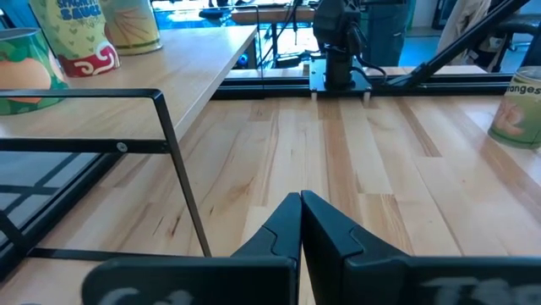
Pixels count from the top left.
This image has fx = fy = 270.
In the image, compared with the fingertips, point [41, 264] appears lower.
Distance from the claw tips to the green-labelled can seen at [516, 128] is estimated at 0.438 meters.
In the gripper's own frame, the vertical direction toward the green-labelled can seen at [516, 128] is down.
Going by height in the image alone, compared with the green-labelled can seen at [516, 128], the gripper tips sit lower.
